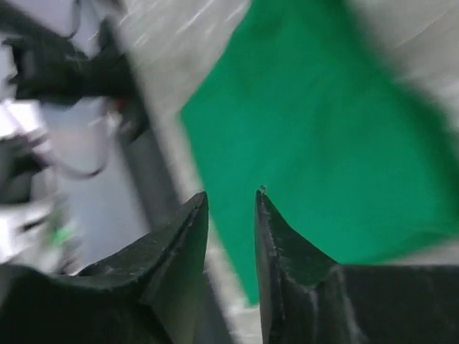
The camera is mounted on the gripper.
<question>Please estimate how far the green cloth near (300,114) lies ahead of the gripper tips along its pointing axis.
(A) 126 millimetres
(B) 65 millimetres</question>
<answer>A</answer>
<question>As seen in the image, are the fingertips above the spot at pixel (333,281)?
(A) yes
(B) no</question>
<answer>A</answer>
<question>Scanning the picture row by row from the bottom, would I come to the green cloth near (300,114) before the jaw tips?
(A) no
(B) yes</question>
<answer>A</answer>
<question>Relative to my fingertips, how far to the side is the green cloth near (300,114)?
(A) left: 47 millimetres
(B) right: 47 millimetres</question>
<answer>B</answer>
